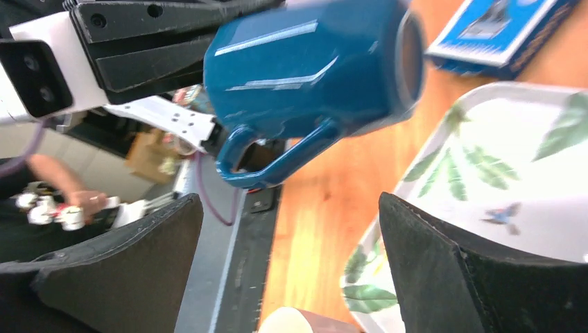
(1) As pictured, is the blue box at (x=496, y=31) to the left or the right of the gripper fingers?
Solution: right
(2) Which way across the photo must the blue mug be dragged so that it reaches the tray at (x=496, y=177)? Answer right or left.
Solution: right
(3) To be at the blue mug, must the blue box at (x=496, y=31) go farther from the camera or closer to it?
Solution: closer
(4) Relative to where the tray at (x=496, y=177) is, is the blue mug farther from the lens or closer to it?
Solution: closer
(5) To get to the blue mug, what vertical direction in the photo does the tray at (x=496, y=177) need to move in?
Solution: up
